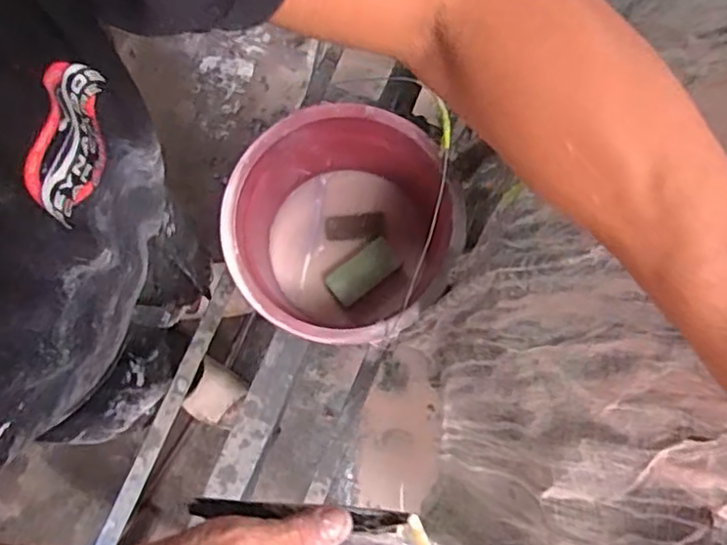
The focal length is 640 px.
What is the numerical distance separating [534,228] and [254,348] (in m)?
0.969

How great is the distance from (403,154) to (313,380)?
723mm

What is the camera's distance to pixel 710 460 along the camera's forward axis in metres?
0.374

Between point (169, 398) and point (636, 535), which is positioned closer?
point (636, 535)

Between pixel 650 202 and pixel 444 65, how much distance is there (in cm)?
10.9

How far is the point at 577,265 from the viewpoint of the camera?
1.522 feet

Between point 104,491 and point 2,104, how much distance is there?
1164mm

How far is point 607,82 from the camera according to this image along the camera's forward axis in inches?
10.15

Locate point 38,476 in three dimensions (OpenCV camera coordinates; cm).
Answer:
(-62.7, 39.3, 123.0)

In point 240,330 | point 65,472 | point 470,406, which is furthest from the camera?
point 240,330

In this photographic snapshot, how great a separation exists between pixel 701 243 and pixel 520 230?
0.289 meters

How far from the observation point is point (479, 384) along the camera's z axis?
59.9cm

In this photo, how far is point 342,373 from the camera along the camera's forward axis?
1373mm

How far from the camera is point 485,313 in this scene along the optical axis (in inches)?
22.60

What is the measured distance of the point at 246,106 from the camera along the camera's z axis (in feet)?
4.827

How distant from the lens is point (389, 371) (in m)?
1.385

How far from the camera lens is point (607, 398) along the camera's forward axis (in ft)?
1.411

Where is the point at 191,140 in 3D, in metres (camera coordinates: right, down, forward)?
(-0.395, -0.303, 1.460)

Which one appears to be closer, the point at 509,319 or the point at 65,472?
the point at 509,319

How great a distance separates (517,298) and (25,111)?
373 mm

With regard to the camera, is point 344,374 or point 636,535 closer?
point 636,535

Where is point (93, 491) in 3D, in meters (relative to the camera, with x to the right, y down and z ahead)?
(-0.521, 0.423, 1.229)

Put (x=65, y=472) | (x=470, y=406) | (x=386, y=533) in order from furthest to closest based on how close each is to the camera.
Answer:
(x=65, y=472), (x=470, y=406), (x=386, y=533)
